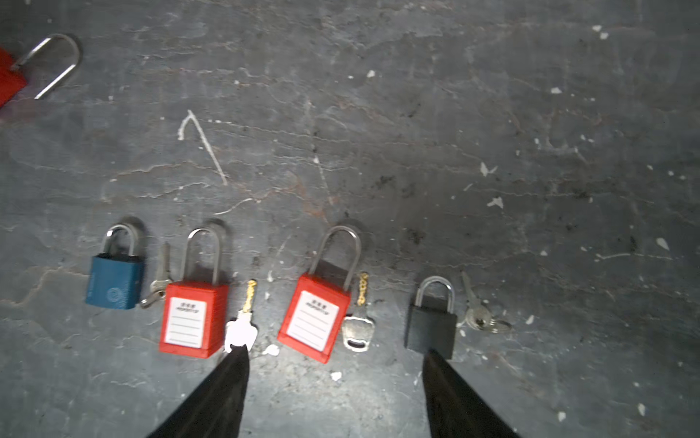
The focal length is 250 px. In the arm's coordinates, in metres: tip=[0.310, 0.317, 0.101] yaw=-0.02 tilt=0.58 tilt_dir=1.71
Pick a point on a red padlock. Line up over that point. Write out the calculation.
Red padlock: pixel (317, 311)
Spot straight below the gripper: (343, 309)
Error right in the picture ~ -0.018 m
Error up in the picture ~ 0.000 m
Picture right, in the arm's axes = (cos(yaw), sin(yaw)) = (cos(-0.02), sin(-0.02)) = (1.000, -0.020)
Picture up, in the arm's axes = (-sin(yaw), cos(yaw)) = (0.020, 1.000)
Move = error right * picture right + error up * picture up = -0.018 * (1.000, -0.020) + 0.000 * (0.020, 1.000) = (-0.018, 0.000) m
Goal = tip + move = (0.310, 0.317) + (-0.018, 0.000) = (0.292, 0.317) m
Length of the move = sqrt((-0.018)**2 + 0.000**2) = 0.018 m
Lined up before the move (within 0.02 m)? 0.018 < 0.02, so yes
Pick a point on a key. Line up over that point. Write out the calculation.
Key: pixel (164, 262)
Spot straight below the gripper: (343, 309)
Error right in the picture ~ -0.148 m
Error up in the picture ~ 0.028 m
Picture right, in the arm's axes = (cos(yaw), sin(yaw)) = (cos(-0.02), sin(-0.02)) = (1.000, -0.020)
Picture up, in the arm's axes = (-sin(yaw), cos(yaw)) = (0.020, 1.000)
Move = error right * picture right + error up * picture up = -0.148 * (1.000, -0.020) + 0.028 * (0.020, 1.000) = (-0.147, 0.031) m
Goal = tip + move = (0.310, 0.317) + (-0.147, 0.031) = (0.163, 0.348) m
Length of the move = sqrt((-0.147)**2 + 0.031**2) = 0.150 m
Lined up before the move (within 0.02 m)? 0.150 >= 0.02, so no
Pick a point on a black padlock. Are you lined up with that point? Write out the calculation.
Black padlock: pixel (431, 327)
Spot straight below the gripper: (343, 309)
Error right in the picture ~ 0.060 m
Error up in the picture ~ -0.012 m
Picture right, in the arm's axes = (cos(yaw), sin(yaw)) = (cos(-0.02), sin(-0.02)) = (1.000, -0.020)
Picture up, in the arm's axes = (-sin(yaw), cos(yaw)) = (0.020, 1.000)
Move = error right * picture right + error up * picture up = 0.060 * (1.000, -0.020) + (-0.012) * (0.020, 1.000) = (0.060, -0.013) m
Goal = tip + move = (0.310, 0.317) + (0.060, -0.013) = (0.370, 0.304) m
Length of the move = sqrt(0.060**2 + (-0.013)**2) = 0.061 m
Lined up (within 0.02 m)? 0.061 >= 0.02, so no
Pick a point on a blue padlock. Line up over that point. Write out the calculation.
Blue padlock: pixel (115, 271)
Spot straight below the gripper: (343, 309)
Error right in the picture ~ -0.176 m
Error up in the picture ~ 0.022 m
Picture right, in the arm's axes = (cos(yaw), sin(yaw)) = (cos(-0.02), sin(-0.02)) = (1.000, -0.020)
Picture up, in the arm's axes = (-sin(yaw), cos(yaw)) = (0.020, 1.000)
Move = error right * picture right + error up * picture up = -0.176 * (1.000, -0.020) + 0.022 * (0.020, 1.000) = (-0.176, 0.026) m
Goal = tip + move = (0.310, 0.317) + (-0.176, 0.026) = (0.134, 0.343) m
Length of the move = sqrt((-0.176)**2 + 0.026**2) = 0.178 m
Lined up before the move (within 0.02 m)? 0.178 >= 0.02, so no
